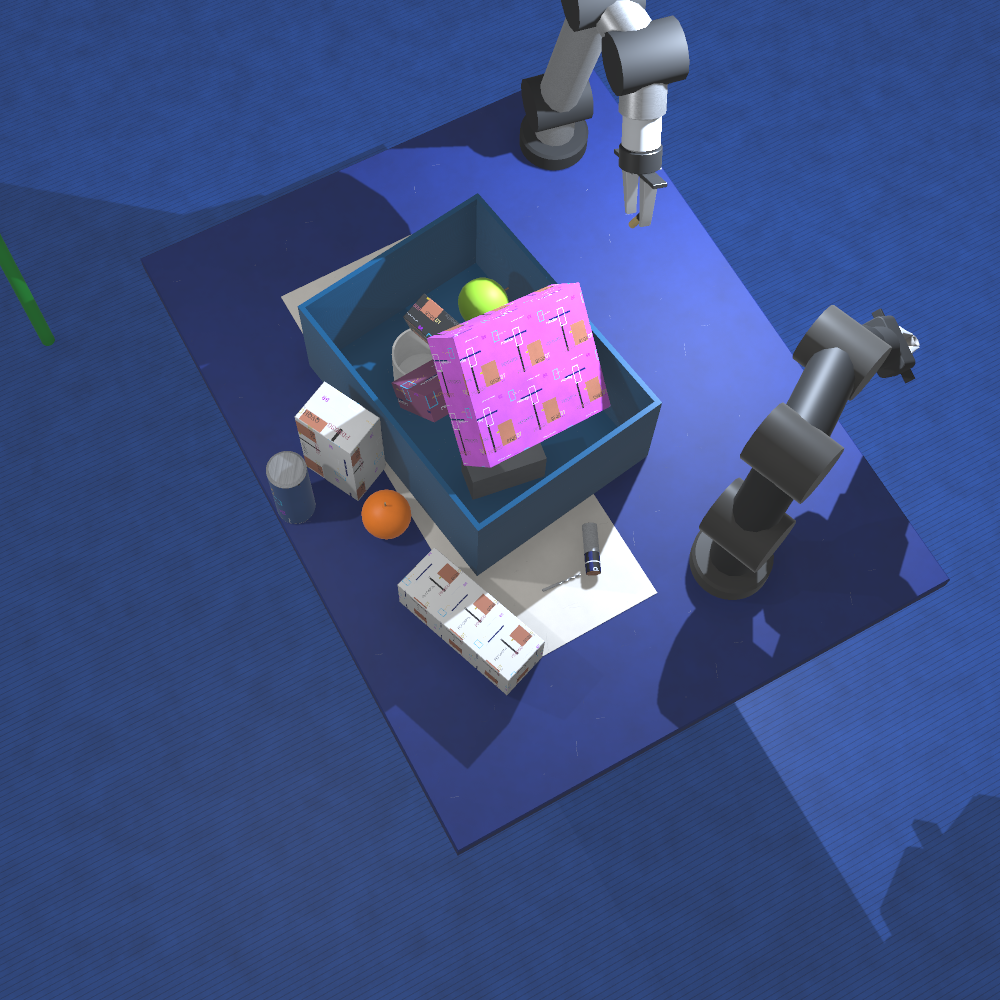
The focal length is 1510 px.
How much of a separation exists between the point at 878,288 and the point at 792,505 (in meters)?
1.356

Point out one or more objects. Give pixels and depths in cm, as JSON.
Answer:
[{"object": "can", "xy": [291, 487], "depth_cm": 196.1}]

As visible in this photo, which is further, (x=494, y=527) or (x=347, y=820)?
(x=347, y=820)

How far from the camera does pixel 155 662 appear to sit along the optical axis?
116.27 inches

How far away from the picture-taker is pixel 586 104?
2.202 meters

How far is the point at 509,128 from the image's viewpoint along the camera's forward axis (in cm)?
233.7

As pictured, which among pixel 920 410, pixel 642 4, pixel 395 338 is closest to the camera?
pixel 642 4

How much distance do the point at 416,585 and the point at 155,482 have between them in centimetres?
127.8

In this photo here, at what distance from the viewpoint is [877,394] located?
321.1 centimetres

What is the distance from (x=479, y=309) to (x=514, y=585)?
377 mm

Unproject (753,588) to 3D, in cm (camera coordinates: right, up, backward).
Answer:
(33.9, -11.8, -202.6)

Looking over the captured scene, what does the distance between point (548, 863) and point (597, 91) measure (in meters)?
1.394

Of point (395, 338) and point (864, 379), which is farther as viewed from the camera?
point (395, 338)

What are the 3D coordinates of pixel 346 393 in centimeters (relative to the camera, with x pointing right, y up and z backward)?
(-21.0, 14.6, -207.5)

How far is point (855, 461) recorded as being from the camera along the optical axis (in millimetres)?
2136

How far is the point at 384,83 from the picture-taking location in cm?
348.6

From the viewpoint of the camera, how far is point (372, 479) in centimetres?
209.3

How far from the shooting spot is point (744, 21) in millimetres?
3577
